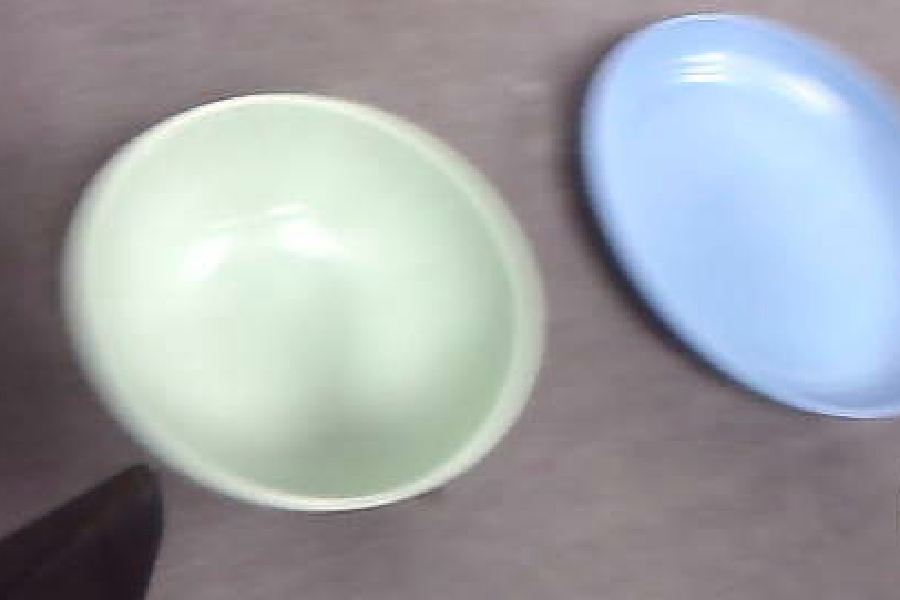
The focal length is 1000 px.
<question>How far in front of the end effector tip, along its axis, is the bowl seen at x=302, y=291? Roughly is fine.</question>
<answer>22 centimeters</answer>
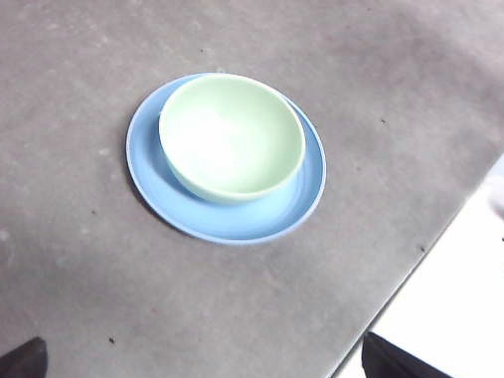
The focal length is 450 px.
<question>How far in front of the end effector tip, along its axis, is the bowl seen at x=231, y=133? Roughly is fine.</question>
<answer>39 centimeters</answer>
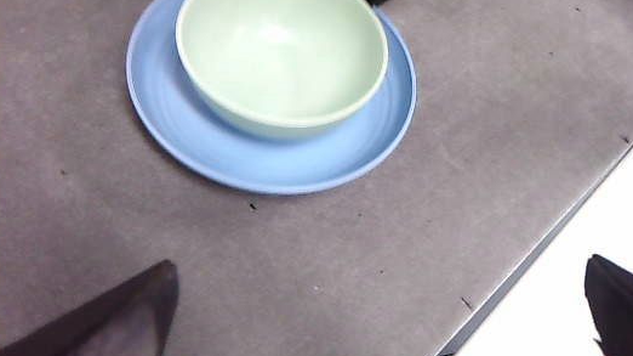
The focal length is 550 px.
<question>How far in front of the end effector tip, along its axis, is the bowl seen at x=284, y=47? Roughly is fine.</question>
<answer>33 centimeters</answer>
